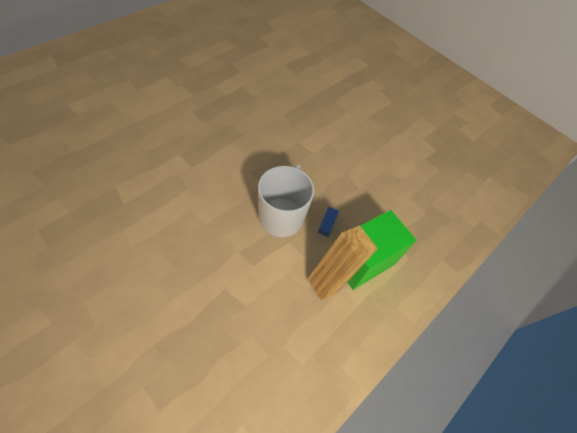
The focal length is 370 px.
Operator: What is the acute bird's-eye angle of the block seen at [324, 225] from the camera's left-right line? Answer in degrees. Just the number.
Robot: 68
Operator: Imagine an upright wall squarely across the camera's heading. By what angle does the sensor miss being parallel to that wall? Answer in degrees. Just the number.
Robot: 58
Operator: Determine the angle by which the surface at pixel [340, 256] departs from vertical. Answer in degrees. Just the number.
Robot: 14
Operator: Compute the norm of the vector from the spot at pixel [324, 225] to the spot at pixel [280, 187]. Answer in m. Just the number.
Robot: 0.109
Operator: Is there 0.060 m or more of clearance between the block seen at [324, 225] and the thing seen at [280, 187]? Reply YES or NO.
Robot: NO
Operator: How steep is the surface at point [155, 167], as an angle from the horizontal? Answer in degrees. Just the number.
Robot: 0
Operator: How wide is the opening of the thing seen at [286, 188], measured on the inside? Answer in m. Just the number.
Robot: 0.089
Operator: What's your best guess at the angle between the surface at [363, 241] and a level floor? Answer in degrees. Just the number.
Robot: 14
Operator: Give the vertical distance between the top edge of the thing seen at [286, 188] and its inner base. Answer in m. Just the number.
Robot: 0.093
